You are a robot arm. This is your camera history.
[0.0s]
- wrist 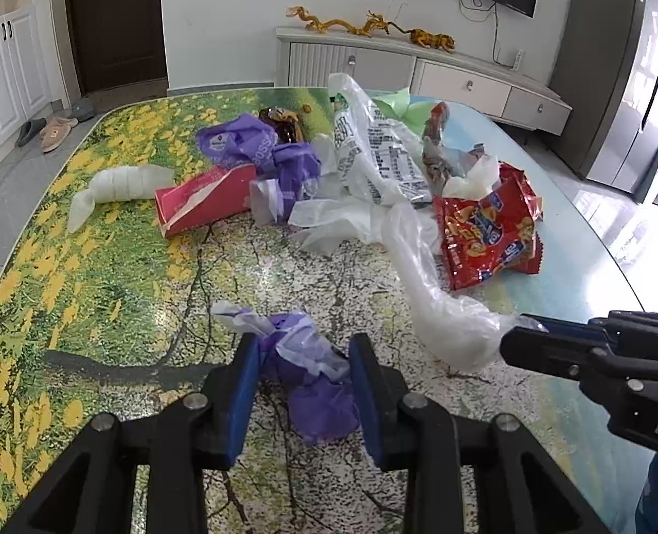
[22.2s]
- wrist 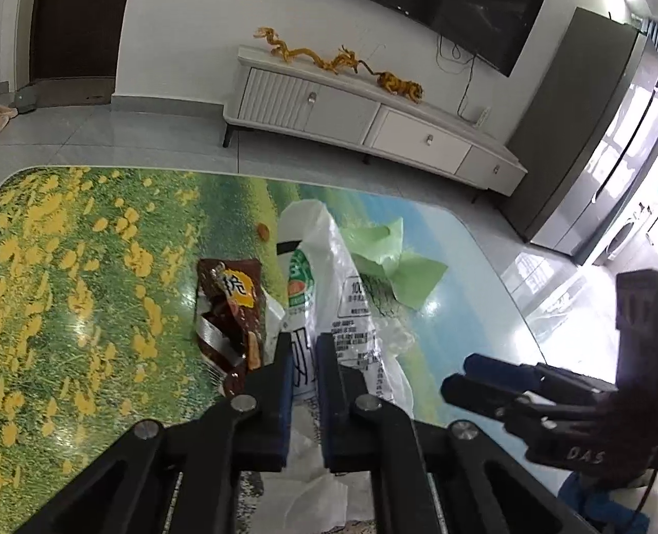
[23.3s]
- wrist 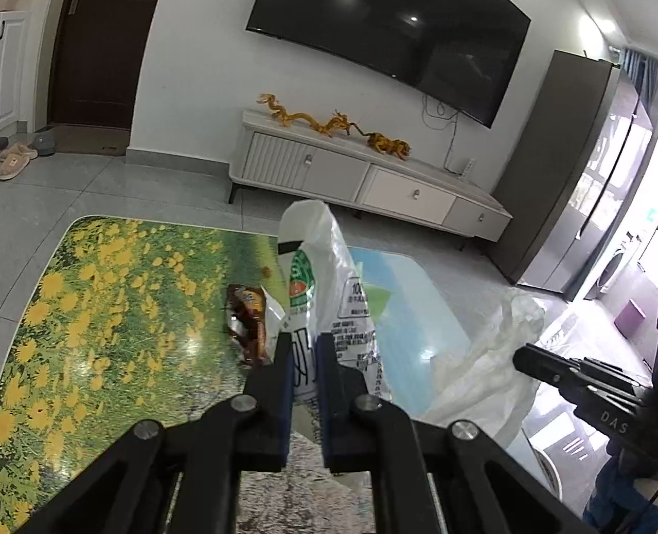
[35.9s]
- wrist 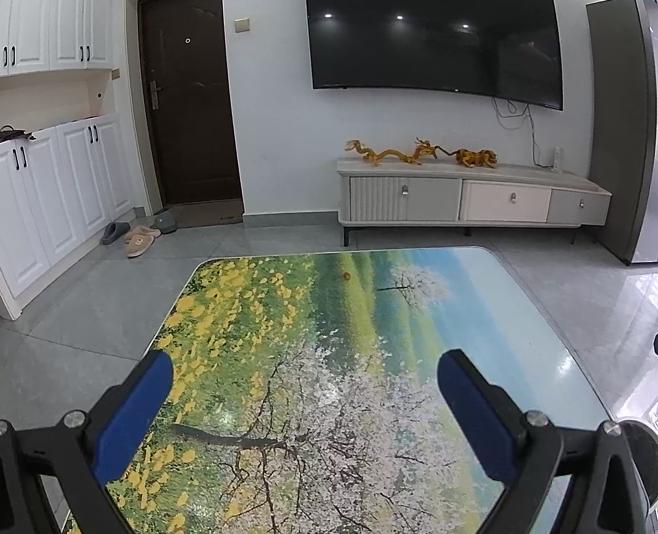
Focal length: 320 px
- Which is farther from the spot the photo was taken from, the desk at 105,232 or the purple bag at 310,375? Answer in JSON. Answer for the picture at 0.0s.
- {"answer": "desk"}
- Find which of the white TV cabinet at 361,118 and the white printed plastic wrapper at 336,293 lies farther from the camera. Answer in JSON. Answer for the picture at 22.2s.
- {"answer": "white TV cabinet"}
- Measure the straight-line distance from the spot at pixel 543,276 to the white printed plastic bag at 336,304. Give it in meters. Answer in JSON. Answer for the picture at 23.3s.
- {"answer_m": 2.430}
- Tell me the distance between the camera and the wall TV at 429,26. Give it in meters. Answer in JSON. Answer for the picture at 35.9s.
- {"answer_m": 1.277}
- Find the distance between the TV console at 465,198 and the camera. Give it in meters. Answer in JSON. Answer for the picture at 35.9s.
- {"answer_m": 1.539}
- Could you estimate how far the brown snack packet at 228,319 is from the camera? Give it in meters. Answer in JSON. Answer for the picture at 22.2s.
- {"answer_m": 0.177}
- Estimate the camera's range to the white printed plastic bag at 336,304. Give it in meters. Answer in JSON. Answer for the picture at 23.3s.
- {"answer_m": 0.131}
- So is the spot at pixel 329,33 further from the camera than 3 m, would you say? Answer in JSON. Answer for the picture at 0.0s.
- {"answer": false}
